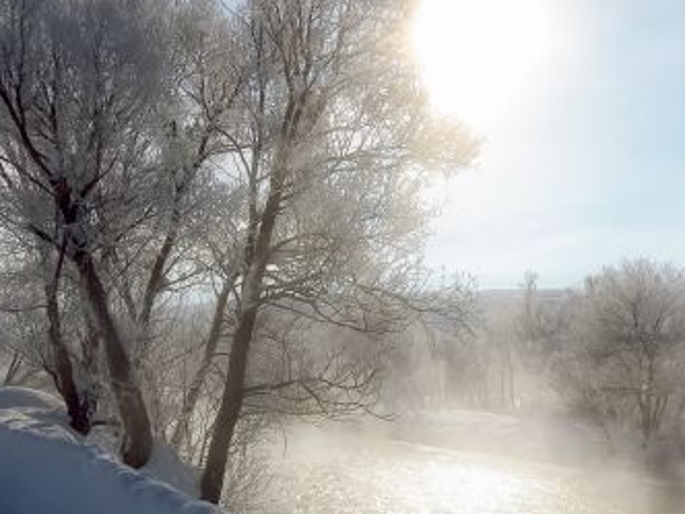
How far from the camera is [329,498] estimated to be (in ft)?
67.1

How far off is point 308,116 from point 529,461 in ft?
99.2

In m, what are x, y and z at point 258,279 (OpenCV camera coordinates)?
(-1.17, 0.29, 10.32)

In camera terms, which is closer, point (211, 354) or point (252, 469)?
point (211, 354)

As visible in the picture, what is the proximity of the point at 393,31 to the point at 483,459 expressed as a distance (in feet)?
97.6

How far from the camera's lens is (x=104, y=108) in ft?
35.4

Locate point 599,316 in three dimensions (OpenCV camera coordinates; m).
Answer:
(12.06, 2.76, 39.41)

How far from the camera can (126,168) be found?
11.1m

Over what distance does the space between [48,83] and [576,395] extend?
116 feet

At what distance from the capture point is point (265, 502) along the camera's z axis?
14057 millimetres

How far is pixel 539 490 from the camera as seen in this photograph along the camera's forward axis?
89.6 feet

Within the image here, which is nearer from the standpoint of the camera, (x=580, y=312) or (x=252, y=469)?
(x=252, y=469)

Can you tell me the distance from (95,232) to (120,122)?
166cm

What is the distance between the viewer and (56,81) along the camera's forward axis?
1042cm

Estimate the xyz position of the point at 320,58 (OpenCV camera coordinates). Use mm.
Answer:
(-333, -2702, 10295)

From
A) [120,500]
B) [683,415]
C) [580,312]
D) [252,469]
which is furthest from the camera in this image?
[580,312]

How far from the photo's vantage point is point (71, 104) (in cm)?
1061

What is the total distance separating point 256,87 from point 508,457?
31393 mm

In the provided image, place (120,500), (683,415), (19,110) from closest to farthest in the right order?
(120,500) < (19,110) < (683,415)

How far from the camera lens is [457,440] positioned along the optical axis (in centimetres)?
4377

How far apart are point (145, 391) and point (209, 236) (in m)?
2.83

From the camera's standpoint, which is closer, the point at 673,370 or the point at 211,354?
the point at 211,354

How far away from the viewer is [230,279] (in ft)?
35.0
